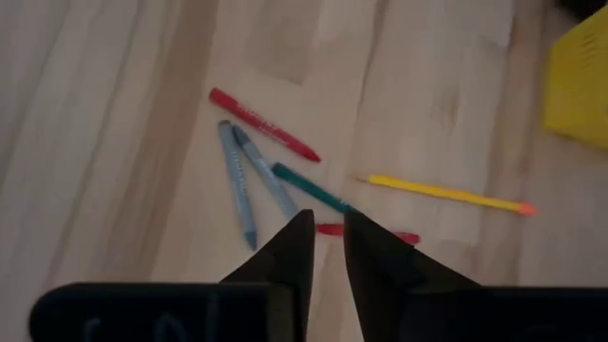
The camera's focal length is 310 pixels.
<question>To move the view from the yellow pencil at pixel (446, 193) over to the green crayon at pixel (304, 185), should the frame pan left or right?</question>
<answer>Left</answer>
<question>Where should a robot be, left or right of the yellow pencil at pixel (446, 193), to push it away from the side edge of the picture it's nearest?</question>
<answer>Right</answer>
